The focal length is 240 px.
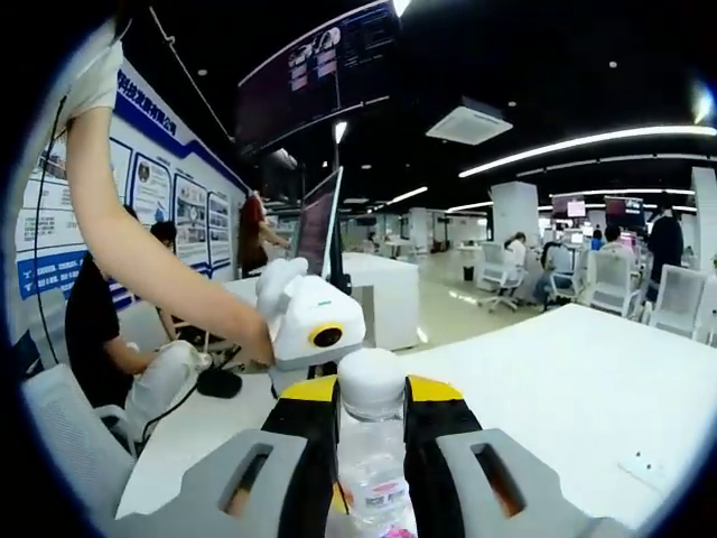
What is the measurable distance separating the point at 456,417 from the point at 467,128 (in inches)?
135.50

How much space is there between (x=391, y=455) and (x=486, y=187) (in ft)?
19.04

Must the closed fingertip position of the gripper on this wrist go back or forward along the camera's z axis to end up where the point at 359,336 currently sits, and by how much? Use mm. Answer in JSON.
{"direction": "forward", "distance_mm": 54}

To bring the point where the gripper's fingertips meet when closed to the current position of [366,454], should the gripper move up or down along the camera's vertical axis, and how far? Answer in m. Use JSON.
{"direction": "down", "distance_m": 0.161}

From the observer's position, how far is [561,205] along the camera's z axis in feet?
7.67

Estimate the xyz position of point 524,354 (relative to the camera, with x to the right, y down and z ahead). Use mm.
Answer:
(330, 173, 401)

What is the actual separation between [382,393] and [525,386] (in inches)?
14.23

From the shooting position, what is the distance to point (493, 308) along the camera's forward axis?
284.6cm

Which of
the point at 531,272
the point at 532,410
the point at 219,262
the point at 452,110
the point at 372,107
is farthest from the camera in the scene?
the point at 219,262

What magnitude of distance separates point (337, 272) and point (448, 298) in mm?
3282

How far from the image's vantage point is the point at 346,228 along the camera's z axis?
525.2cm

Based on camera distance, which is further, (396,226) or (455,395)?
(396,226)

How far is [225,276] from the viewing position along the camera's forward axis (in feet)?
11.32

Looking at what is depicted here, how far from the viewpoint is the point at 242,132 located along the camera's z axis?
0.59 meters

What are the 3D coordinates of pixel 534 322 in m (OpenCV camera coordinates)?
(0.481, 0.142, 0.553)

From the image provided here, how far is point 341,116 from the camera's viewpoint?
1.426ft

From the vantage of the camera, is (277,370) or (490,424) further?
(490,424)

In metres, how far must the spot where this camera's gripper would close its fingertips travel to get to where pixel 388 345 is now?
1.90

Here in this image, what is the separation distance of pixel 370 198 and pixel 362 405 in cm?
539.2

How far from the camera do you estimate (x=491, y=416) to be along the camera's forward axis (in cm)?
25.7

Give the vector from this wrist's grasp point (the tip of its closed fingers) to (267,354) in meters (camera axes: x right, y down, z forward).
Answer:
(-0.109, 0.022, 0.074)

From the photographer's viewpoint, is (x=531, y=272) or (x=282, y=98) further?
(x=531, y=272)

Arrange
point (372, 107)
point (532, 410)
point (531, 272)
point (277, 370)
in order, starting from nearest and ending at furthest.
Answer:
1. point (277, 370)
2. point (532, 410)
3. point (372, 107)
4. point (531, 272)

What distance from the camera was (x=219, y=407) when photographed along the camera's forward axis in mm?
281

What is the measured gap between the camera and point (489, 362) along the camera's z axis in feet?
1.32

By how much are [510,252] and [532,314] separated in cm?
85.4

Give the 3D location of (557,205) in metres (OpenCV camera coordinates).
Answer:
(2.629, -0.946, 2.427)
